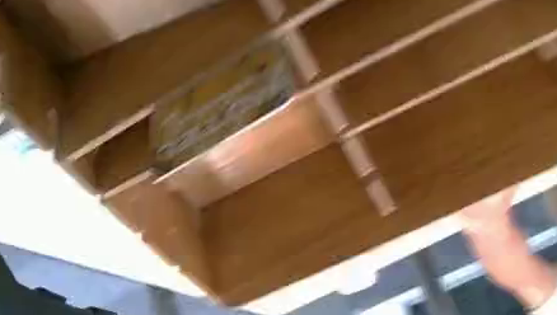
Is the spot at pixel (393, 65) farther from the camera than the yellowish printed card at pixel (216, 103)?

yes

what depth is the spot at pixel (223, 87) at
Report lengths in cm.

Depth: 20.6 centimeters.

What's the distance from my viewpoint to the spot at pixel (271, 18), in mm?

Its depth is about 211 millimeters.

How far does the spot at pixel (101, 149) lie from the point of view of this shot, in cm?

Roughly 24.9 centimeters from the viewpoint.

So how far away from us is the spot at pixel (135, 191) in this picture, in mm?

Roughly 265 millimeters from the viewpoint.

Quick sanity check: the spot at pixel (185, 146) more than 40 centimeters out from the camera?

no

